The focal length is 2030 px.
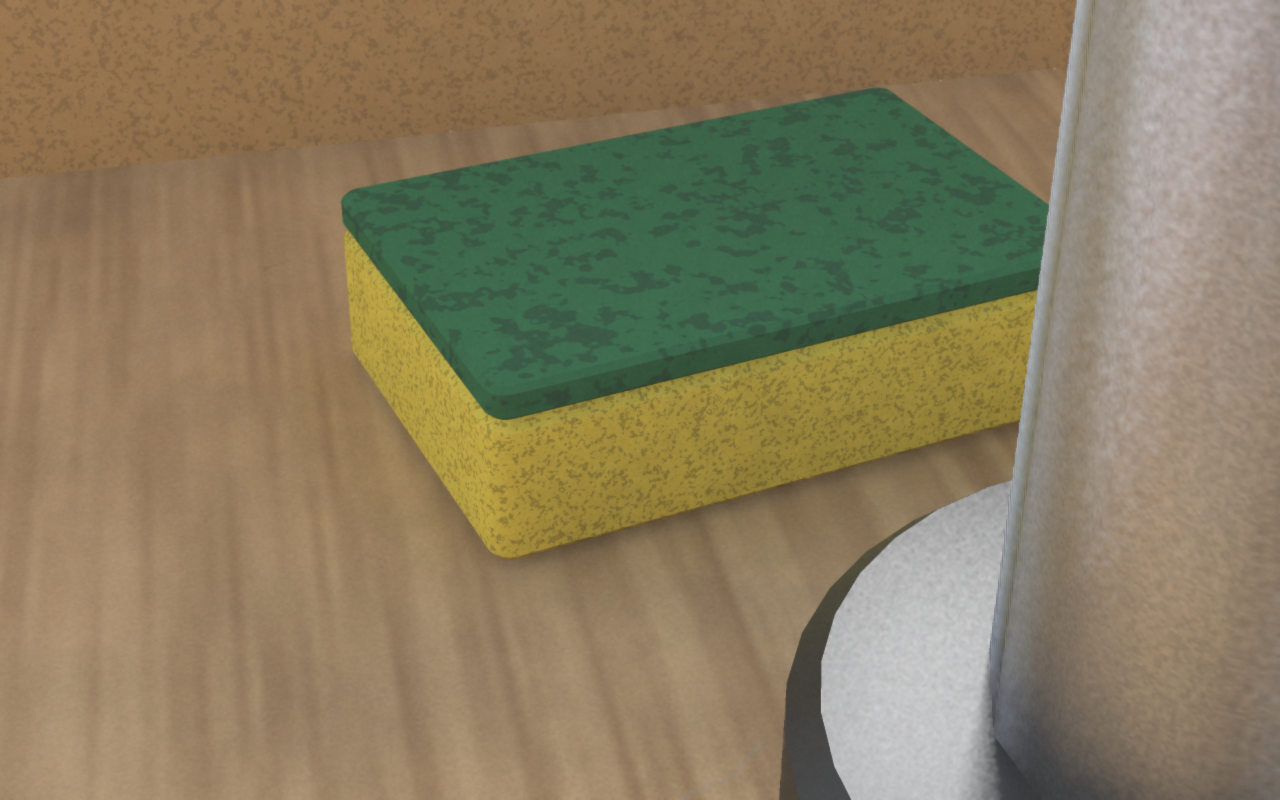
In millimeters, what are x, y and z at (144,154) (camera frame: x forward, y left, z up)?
(433, 106, 52)

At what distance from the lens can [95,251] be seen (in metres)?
0.401

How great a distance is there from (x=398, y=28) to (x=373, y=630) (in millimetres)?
173

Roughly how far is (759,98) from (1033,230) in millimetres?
135

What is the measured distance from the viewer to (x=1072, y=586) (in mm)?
209

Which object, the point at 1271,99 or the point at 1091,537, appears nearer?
the point at 1271,99

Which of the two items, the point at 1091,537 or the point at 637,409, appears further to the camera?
the point at 637,409

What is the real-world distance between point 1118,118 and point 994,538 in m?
0.092

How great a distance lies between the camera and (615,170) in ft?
1.181

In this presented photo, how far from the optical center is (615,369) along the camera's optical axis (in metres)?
0.305

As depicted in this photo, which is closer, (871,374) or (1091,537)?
(1091,537)

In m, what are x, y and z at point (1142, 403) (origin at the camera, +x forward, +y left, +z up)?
(0.191, -0.047, 0.000)

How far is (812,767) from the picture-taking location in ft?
0.760

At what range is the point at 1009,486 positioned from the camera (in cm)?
27.6

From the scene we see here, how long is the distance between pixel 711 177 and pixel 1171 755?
0.175 metres

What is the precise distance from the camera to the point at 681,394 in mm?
314

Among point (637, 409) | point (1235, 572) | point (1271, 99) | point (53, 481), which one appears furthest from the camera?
point (53, 481)

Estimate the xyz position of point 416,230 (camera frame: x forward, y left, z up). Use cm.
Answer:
(34.0, 3.7, 2.8)

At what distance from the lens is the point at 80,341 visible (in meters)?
0.372

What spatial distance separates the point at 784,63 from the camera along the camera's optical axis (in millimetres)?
462

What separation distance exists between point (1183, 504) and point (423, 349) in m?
0.159

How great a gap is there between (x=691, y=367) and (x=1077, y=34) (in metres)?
0.122

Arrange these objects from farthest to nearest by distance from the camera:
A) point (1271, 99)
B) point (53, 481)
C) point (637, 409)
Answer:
point (53, 481) → point (637, 409) → point (1271, 99)
